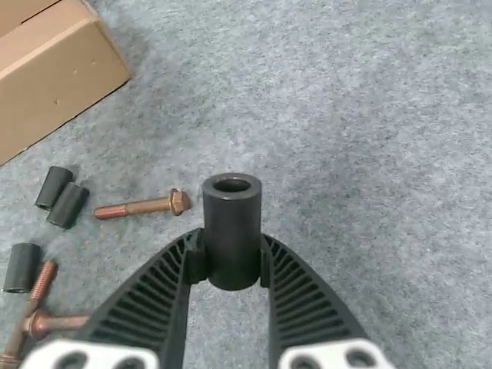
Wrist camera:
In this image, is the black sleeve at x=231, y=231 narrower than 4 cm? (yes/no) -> yes
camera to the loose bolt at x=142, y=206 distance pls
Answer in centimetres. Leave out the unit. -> 26.0
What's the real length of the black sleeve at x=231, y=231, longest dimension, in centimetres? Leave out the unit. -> 4.2
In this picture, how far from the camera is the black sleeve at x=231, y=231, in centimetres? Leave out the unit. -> 11.2
